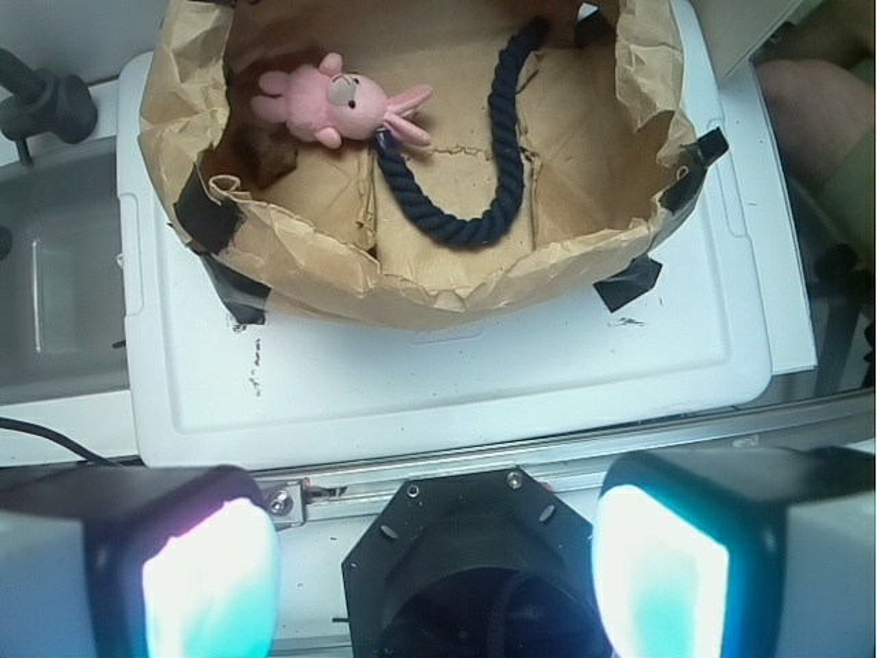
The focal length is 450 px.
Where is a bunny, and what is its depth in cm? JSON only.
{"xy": [324, 103], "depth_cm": 26.8}
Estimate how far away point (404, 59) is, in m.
0.300
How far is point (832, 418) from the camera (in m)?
0.270
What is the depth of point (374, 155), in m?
0.294
